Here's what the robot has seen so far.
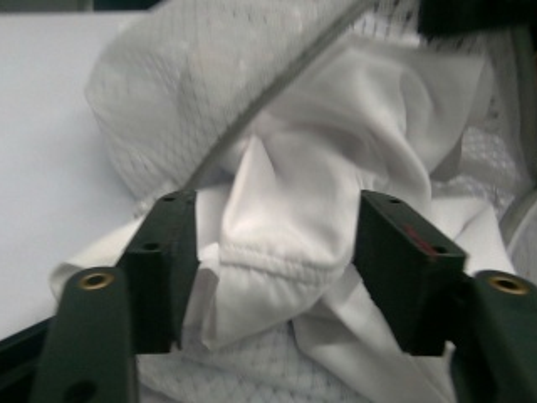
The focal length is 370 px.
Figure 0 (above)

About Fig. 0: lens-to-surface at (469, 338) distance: 7.1cm.
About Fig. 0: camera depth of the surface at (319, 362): 14.1cm.
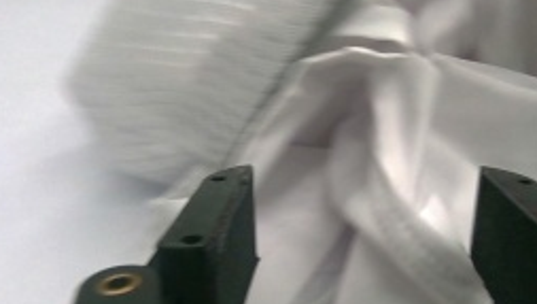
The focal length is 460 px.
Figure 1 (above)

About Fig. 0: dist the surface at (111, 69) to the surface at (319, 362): 16.7cm.
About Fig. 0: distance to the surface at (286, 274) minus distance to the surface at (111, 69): -7.0cm.
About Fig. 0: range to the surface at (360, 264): 10.3cm.
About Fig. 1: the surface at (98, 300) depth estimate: 6.4cm.
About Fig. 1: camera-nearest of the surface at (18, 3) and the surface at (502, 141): The surface at (502, 141).
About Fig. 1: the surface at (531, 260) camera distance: 7.3cm.
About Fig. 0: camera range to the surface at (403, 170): 15.8cm.
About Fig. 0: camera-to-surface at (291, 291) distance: 10.9cm.
